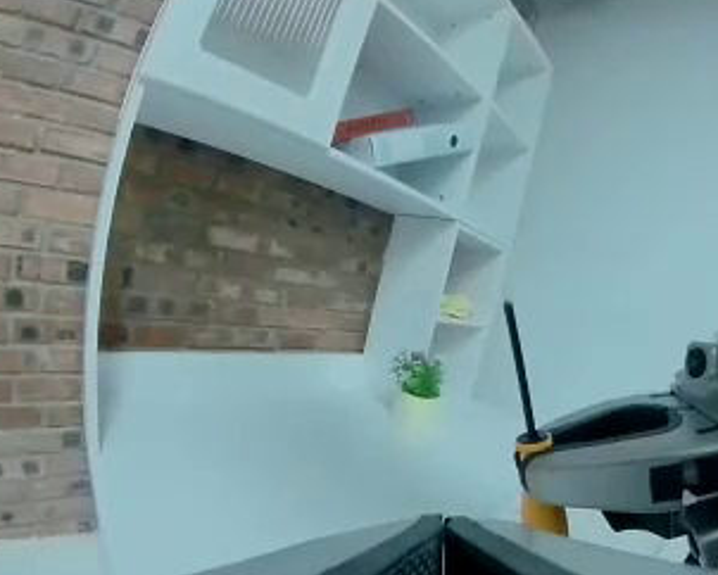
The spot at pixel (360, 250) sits 110.1 cm from the camera.
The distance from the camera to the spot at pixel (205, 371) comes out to 76.9 cm.
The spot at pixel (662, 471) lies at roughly 10.7 cm from the camera.
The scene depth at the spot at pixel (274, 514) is 42.1 cm.
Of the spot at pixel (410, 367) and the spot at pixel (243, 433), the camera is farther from the spot at pixel (410, 367).
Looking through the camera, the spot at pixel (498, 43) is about 86.0 cm away.
